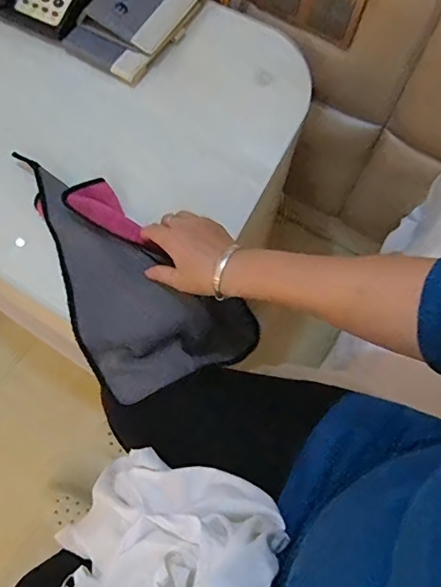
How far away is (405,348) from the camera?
0.46m

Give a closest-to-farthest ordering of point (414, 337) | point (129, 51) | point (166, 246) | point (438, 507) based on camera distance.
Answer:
1. point (438, 507)
2. point (414, 337)
3. point (166, 246)
4. point (129, 51)

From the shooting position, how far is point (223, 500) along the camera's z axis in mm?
488

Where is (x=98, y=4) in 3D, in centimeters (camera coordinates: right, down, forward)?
(-18.3, -42.6, 74.3)

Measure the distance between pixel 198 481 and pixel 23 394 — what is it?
2.631 feet

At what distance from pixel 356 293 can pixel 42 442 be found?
0.95m

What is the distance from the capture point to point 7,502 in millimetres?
1063

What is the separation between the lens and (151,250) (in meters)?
0.60

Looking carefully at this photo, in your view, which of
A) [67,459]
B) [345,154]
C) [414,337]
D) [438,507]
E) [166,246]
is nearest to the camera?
[438,507]

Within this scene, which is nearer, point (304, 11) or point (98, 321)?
point (98, 321)

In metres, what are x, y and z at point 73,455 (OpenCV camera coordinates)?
(-0.357, 0.394, 1.144)

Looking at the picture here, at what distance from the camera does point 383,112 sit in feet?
3.07

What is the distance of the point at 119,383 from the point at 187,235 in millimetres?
198

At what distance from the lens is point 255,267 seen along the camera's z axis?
1.668ft

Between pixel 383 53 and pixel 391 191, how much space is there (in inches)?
11.05

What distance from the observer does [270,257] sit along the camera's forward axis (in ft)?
1.66

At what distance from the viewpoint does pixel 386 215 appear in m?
1.08

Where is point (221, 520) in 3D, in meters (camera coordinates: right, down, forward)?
(0.001, 0.222, 0.470)

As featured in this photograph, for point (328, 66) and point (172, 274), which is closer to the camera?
point (172, 274)

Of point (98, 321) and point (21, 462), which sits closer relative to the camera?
point (98, 321)

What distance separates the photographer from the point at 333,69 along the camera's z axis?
0.90 metres

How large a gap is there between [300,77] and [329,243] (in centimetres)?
54.9

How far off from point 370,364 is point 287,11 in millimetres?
588
